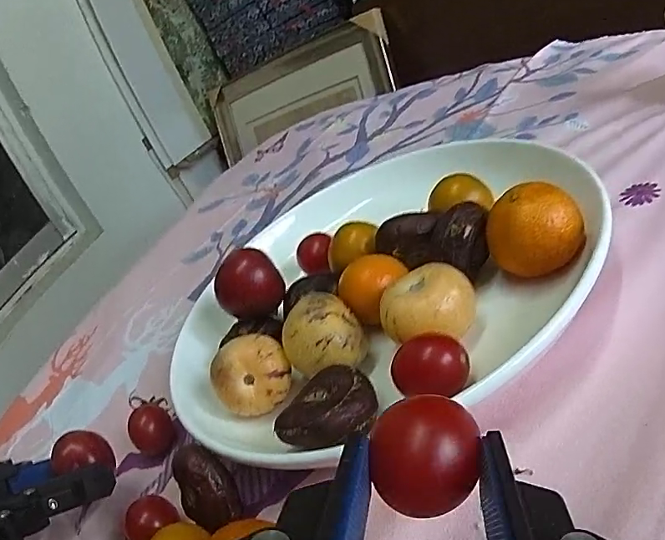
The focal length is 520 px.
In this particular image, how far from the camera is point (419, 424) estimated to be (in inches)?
4.42

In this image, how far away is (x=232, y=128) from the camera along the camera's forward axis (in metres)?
1.597

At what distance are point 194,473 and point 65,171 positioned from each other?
54.52 inches

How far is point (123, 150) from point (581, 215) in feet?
4.890

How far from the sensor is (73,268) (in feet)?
4.377

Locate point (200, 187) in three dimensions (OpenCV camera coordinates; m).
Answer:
(-0.442, -0.275, 1.668)

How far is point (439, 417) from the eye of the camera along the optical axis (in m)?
0.113

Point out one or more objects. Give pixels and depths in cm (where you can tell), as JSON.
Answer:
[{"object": "white plate", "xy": [578, 283]}, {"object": "small tomato", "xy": [425, 455], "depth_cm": 10.7}]

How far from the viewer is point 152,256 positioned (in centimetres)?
60.2

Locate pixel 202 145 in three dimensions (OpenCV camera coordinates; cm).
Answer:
(-44.2, -41.7, 165.7)

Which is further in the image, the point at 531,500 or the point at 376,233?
the point at 376,233

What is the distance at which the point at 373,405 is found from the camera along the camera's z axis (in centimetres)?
20.5

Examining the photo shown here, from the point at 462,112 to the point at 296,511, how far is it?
1.579 ft

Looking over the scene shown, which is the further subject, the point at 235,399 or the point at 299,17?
the point at 299,17

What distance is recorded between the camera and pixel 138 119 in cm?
149.1

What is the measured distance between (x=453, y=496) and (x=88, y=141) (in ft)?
5.065

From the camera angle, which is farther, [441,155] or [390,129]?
[390,129]

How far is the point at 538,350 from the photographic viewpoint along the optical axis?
16.7cm
